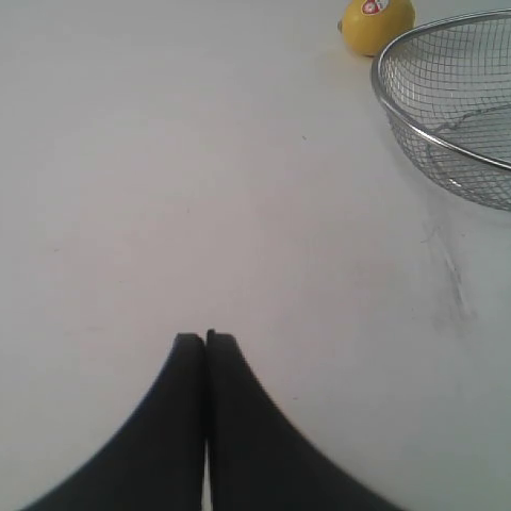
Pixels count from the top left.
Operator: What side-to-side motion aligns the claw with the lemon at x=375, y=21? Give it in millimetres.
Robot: Should be 151 mm to the right.
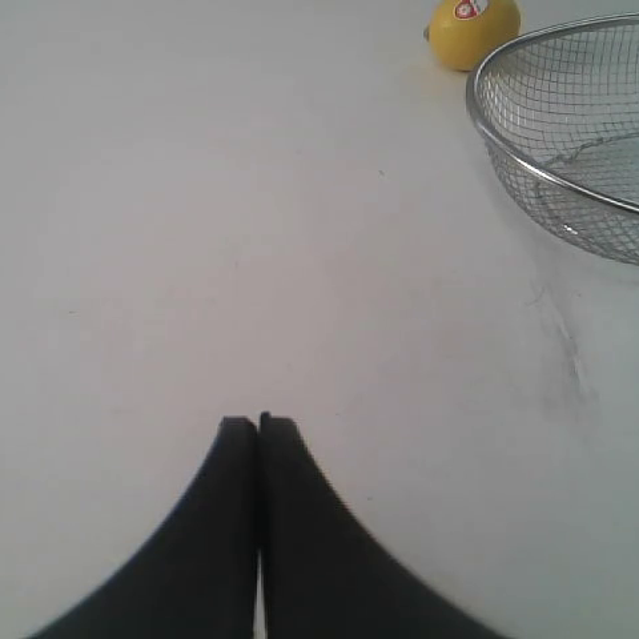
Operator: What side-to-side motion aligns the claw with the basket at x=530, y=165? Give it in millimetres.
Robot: Should be 127 mm to the right.
